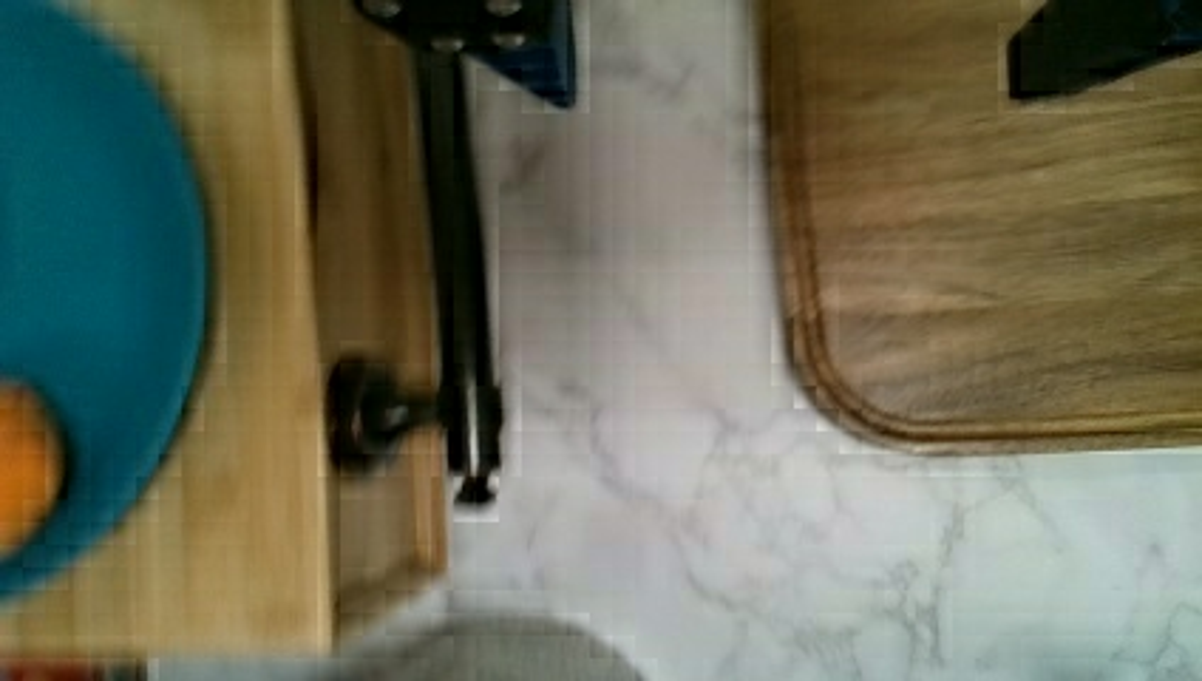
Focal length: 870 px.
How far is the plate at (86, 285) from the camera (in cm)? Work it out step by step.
Real span ≈ 17.1 cm
Opposite edges: (104, 41), (104, 534)
Span in pixels = 534 − 41 = 493 px
Distance from the camera = focal length × real span ÷ span in pixels = 870 × 17.1 ÷ 493 = 30.2 cm
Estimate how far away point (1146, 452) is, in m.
0.39
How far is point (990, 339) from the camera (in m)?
0.39
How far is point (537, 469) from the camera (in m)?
0.42
